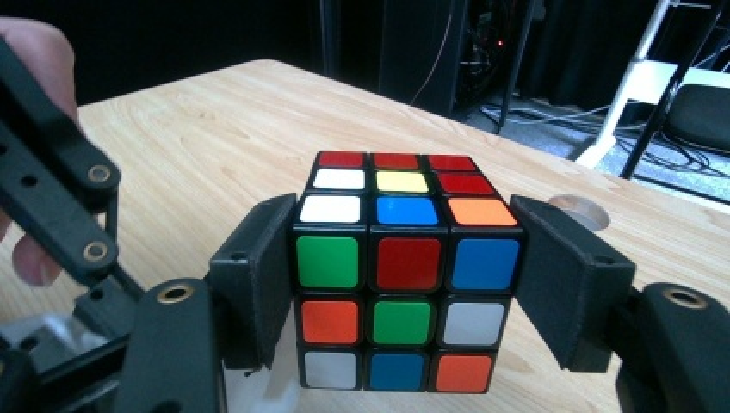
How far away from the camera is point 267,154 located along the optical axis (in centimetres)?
38.9

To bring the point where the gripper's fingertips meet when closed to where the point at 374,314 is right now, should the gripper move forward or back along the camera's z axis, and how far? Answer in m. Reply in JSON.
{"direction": "back", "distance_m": 0.025}

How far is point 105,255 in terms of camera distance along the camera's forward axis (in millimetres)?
95

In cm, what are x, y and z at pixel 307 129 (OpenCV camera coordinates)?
(-6.6, -8.9, 43.6)

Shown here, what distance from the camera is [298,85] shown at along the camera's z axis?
552 mm

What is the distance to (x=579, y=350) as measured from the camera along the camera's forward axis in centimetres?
6.8

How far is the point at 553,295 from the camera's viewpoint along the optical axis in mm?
72

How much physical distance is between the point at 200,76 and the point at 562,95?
1.81m

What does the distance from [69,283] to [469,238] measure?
0.28 m

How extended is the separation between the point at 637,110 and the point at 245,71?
5.884 ft

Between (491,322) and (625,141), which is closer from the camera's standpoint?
(491,322)

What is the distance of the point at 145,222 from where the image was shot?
0.30 m

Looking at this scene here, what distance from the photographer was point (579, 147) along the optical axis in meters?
1.63

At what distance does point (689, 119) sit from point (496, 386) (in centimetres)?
99.3

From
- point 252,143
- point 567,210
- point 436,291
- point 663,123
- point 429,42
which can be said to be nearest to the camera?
point 436,291

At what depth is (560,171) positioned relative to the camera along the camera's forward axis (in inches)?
14.48

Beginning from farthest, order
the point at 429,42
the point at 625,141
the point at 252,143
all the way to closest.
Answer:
the point at 625,141 > the point at 429,42 > the point at 252,143

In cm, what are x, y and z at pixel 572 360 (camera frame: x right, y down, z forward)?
(3.9, 2.9, 6.9)

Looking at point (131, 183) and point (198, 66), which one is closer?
point (131, 183)

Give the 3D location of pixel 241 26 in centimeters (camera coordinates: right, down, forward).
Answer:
(-38.4, -56.2, 116.5)

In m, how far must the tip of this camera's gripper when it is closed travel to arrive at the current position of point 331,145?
0.31

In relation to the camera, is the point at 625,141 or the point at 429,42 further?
the point at 625,141

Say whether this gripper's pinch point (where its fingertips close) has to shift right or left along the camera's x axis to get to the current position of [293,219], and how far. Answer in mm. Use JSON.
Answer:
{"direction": "left", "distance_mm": 24}

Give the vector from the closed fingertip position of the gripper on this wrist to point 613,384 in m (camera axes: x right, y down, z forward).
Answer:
(0.124, 0.089, 0.086)

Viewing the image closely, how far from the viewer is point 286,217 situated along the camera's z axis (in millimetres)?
79

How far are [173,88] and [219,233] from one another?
1.165 feet
